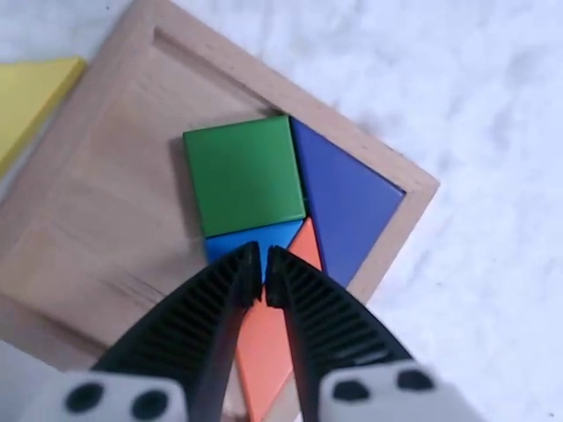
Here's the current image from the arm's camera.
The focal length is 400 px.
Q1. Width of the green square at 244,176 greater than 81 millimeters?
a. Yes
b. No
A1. b

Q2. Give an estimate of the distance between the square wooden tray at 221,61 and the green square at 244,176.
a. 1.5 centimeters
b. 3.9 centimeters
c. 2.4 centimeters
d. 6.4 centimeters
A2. b

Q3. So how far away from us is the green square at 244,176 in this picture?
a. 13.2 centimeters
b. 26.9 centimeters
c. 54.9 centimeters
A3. a

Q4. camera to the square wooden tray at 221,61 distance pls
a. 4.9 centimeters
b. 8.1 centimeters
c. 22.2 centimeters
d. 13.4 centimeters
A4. d

